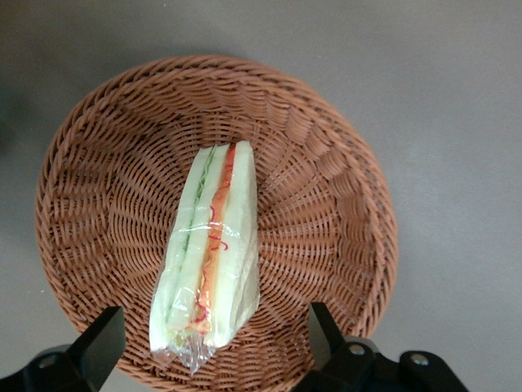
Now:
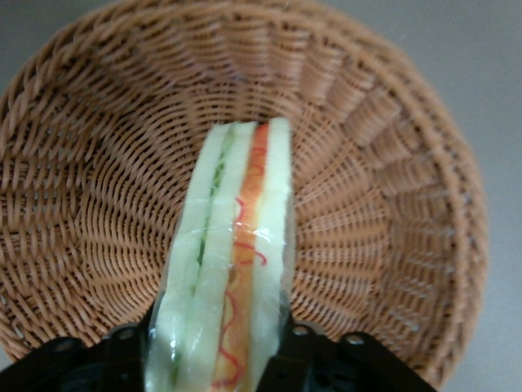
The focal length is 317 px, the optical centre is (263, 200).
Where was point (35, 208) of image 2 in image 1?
[78, 229]
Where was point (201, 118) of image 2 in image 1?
[182, 145]
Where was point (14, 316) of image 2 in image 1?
[78, 305]
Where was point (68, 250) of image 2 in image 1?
[106, 255]
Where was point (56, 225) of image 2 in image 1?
[95, 239]
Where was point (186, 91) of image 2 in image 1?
[167, 128]
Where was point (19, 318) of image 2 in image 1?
[82, 306]
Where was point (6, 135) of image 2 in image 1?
[52, 182]
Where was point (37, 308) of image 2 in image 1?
[92, 299]
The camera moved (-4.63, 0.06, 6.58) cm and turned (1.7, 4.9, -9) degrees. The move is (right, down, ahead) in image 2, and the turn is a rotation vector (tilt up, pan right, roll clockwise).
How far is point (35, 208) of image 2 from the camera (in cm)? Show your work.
In image 1: (78, 229)
Lens distortion: small
Without the rotation = (78, 229) rotated by (-1.7, -4.9, 9) degrees = (36, 207)
Shift in x = 36 − 35 = 1 px, too small to triangulate
Estimated depth ≈ 20.1 cm
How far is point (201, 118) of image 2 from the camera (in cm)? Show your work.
In image 1: (182, 145)
Lens distortion: small
Without the rotation = (182, 145) rotated by (-1.7, -4.9, 9) degrees = (162, 139)
Shift in x = 162 − 201 = -39 px
Pixels from centre = 162 − 263 = -101 px
Depth = (focal length × move right − pixels from centre × move ahead) / shift = (317 × (-4.63) − (-101) × 6.58) / (-39) = (-1467.71 − (-664.58)) / (-39) = -803.13 / (-39) = 20.6 cm
